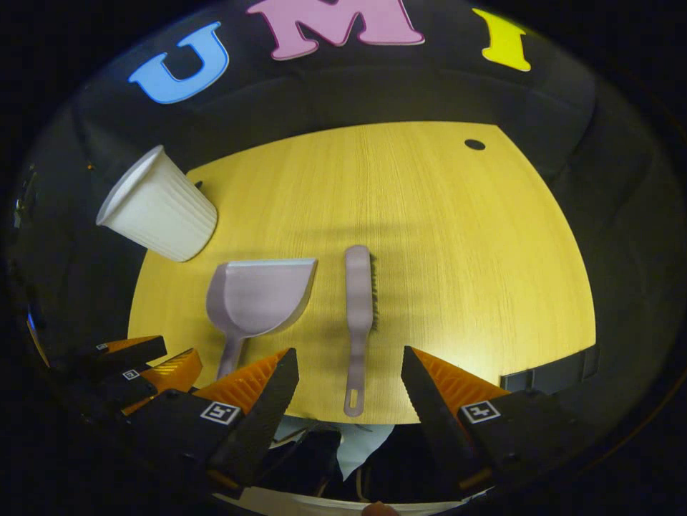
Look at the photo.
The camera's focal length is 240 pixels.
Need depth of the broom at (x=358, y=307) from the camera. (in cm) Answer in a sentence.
The camera is separated from the broom at (x=358, y=307) by 28.4 centimeters.
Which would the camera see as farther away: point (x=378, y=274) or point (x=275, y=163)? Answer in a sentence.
Of point (x=378, y=274) and point (x=275, y=163), the more distant from the viewpoint is point (x=275, y=163).
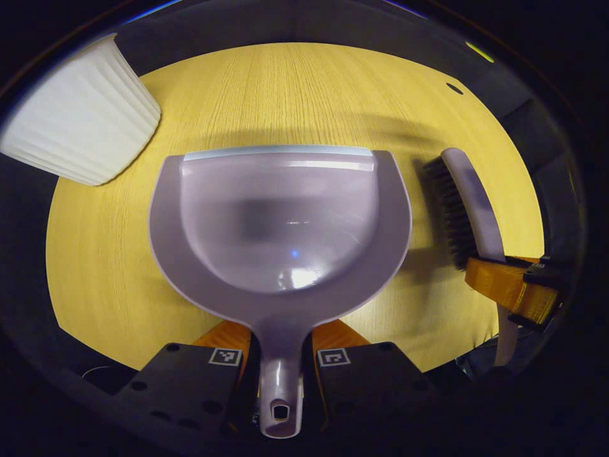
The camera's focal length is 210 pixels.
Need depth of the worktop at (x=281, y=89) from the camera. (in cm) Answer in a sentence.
The camera is separated from the worktop at (x=281, y=89) by 19.9 centimeters.
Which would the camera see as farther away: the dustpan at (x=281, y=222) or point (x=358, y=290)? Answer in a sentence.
Of the dustpan at (x=281, y=222) and point (x=358, y=290), the more distant from the viewpoint is the dustpan at (x=281, y=222).
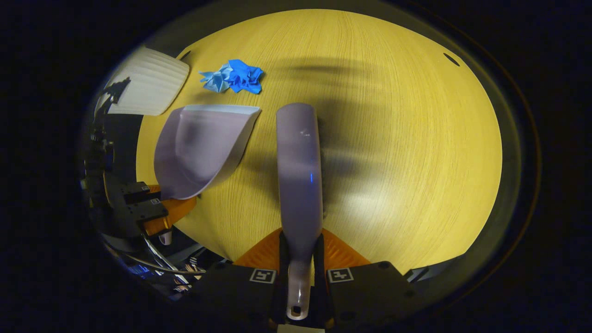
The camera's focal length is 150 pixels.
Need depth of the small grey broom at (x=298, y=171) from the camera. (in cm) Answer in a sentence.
The camera is separated from the small grey broom at (x=298, y=171) by 11.2 centimeters.
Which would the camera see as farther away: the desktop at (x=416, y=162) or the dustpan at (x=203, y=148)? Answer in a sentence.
Of the desktop at (x=416, y=162) and the dustpan at (x=203, y=148), the more distant from the viewpoint is the dustpan.
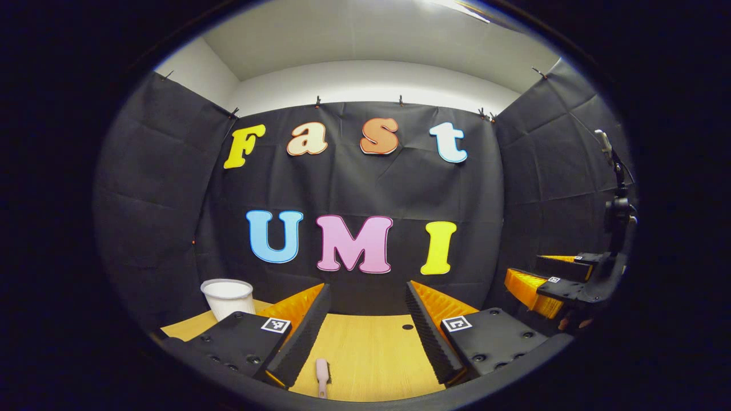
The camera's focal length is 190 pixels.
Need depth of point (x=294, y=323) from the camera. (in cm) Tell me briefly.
The camera is separated from point (x=294, y=323) by 7.8 centimeters.
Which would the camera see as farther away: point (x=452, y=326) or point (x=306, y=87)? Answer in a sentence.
Of point (x=452, y=326) and point (x=306, y=87), the more distant from the viewpoint is point (x=306, y=87).
